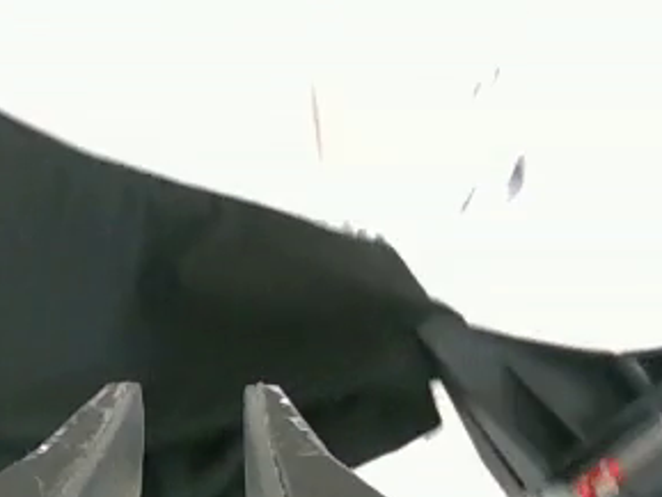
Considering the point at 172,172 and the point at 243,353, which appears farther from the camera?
the point at 172,172

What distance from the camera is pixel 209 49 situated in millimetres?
573

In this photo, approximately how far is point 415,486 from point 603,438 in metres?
0.380

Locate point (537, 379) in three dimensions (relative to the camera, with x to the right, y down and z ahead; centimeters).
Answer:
(8.4, 5.5, 38.0)

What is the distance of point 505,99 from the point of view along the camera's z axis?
0.844 metres

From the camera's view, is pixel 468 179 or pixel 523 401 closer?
pixel 523 401

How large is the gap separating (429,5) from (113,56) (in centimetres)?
36.3

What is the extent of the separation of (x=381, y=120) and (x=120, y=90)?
25.5 centimetres

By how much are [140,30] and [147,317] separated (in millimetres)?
193

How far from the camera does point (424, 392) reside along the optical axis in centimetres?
39.1

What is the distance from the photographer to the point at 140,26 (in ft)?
1.644

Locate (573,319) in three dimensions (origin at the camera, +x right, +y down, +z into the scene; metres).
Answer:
(0.211, 0.064, 0.816)

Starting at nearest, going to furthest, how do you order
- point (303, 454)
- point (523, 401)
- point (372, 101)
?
point (303, 454) < point (523, 401) < point (372, 101)

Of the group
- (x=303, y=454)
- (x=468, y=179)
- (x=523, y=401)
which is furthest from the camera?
(x=468, y=179)

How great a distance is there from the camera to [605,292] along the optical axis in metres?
0.811

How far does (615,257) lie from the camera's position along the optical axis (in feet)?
2.670

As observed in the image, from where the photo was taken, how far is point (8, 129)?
36.0cm

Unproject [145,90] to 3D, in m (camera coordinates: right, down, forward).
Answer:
(-0.103, -0.087, 0.492)

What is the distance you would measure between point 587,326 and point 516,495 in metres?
0.463

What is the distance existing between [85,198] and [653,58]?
0.608 meters

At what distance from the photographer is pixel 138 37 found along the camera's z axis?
1.636ft

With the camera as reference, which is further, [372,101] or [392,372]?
[372,101]

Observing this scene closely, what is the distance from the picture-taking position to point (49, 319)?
1.179ft
